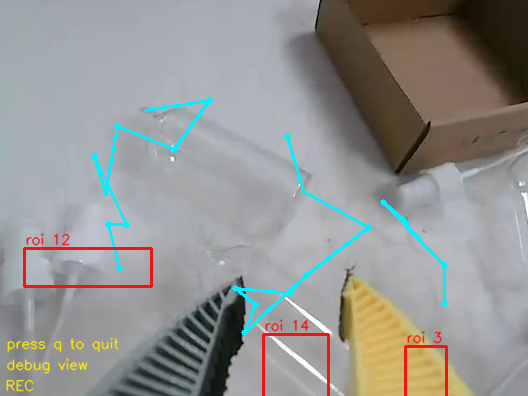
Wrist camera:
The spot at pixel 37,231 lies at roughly 225mm from the camera.
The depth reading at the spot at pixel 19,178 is 241mm.
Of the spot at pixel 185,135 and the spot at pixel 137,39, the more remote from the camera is the spot at pixel 137,39.
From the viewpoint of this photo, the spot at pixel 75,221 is 228mm away.
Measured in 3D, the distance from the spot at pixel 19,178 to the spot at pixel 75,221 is 45mm.
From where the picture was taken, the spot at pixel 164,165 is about 256mm away.
